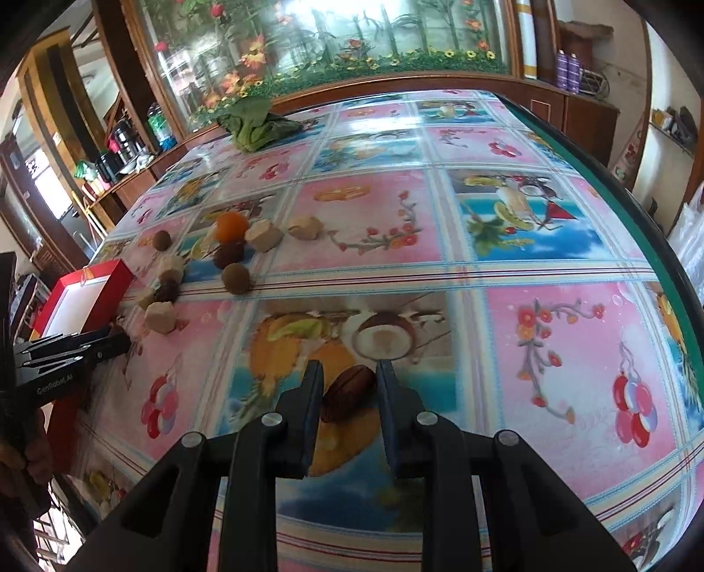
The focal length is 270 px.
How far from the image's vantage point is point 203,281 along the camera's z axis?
0.21 meters

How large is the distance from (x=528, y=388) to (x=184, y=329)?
0.22 meters

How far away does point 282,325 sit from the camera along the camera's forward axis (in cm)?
16.0

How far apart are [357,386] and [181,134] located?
1663 millimetres

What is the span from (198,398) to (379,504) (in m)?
0.12

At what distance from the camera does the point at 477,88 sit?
2.835 ft

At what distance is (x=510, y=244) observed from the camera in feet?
0.53

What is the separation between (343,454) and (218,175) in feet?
1.43

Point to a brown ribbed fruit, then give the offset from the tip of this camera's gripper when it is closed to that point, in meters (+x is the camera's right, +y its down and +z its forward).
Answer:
(348, 392), offset (-0.001, 0.003, -0.020)

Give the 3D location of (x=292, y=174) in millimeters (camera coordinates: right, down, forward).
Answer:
(-66, -146, 293)

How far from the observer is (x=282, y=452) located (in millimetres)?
66

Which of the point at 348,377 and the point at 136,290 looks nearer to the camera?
the point at 348,377

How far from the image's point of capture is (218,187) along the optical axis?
0.34 metres

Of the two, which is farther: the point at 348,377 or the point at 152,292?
the point at 152,292

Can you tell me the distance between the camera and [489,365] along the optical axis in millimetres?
117

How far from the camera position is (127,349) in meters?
0.18

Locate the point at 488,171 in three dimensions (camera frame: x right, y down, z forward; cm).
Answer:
(13.7, -12.4, 22.1)

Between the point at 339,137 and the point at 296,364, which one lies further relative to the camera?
the point at 339,137
